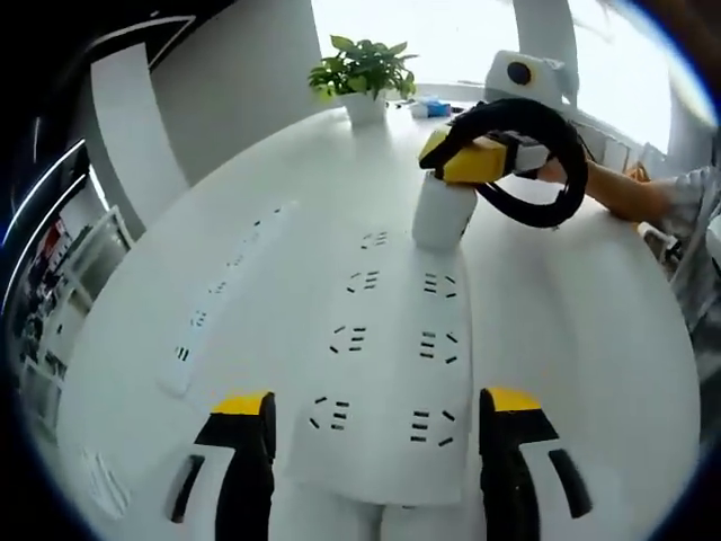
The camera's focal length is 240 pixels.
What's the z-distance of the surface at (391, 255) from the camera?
About 0.178 m.

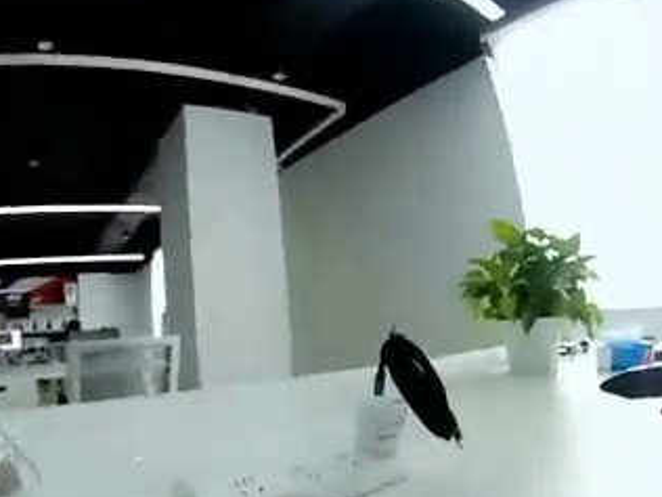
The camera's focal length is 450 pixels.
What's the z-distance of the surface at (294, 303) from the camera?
About 4.101 m.

